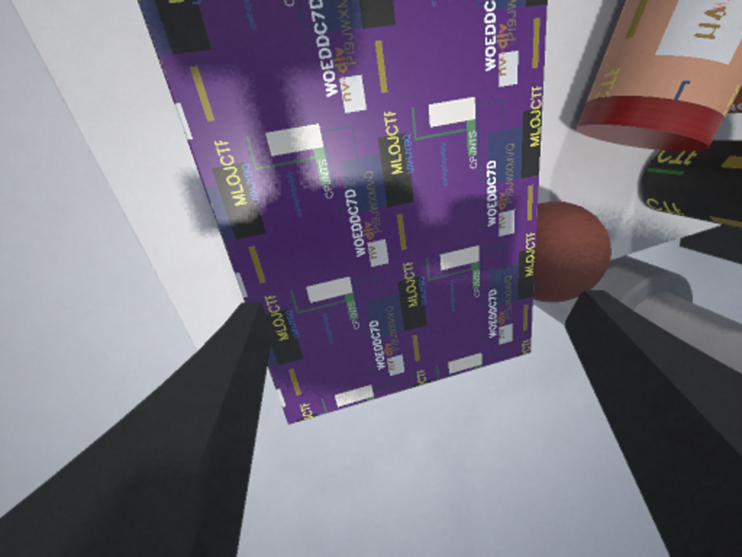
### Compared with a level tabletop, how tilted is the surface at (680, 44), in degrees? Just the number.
47

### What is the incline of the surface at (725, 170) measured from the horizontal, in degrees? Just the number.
90

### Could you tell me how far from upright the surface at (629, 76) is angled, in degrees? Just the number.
15

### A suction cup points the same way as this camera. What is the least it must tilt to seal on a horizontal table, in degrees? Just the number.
26

